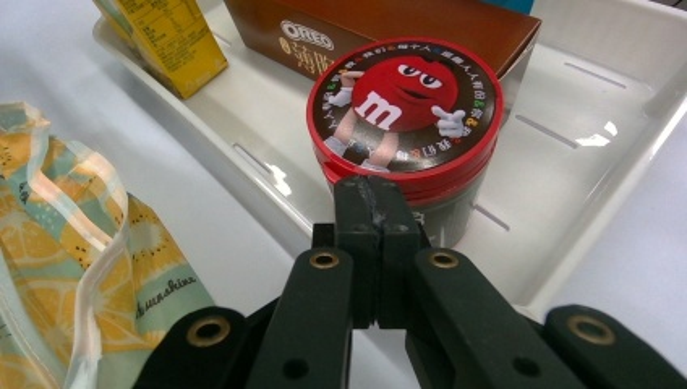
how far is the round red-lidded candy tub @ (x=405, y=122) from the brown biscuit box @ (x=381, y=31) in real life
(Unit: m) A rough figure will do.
0.08 m

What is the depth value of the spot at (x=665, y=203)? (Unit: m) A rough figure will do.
0.16 m

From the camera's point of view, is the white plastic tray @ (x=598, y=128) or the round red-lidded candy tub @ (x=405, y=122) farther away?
the white plastic tray

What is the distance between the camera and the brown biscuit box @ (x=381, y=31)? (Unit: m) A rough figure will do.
0.16 m

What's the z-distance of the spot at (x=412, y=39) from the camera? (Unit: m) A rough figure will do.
0.13 m

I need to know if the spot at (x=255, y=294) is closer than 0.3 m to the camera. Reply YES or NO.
YES

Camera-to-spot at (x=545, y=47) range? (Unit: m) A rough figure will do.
0.22 m

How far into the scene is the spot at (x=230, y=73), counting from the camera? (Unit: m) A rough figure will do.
0.25 m

